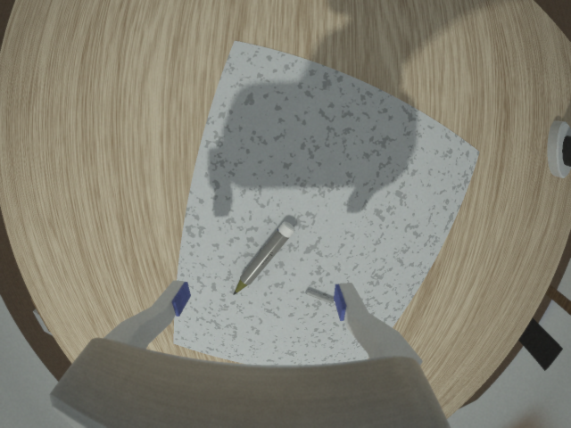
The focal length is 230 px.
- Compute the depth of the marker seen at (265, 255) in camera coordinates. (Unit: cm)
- 19.4 cm
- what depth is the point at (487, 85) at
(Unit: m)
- 0.157 m
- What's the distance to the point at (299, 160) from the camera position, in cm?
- 18.2 cm
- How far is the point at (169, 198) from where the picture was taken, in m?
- 0.189 m
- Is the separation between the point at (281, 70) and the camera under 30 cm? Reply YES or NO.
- YES
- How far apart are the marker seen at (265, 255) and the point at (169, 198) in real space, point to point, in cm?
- 9.9 cm
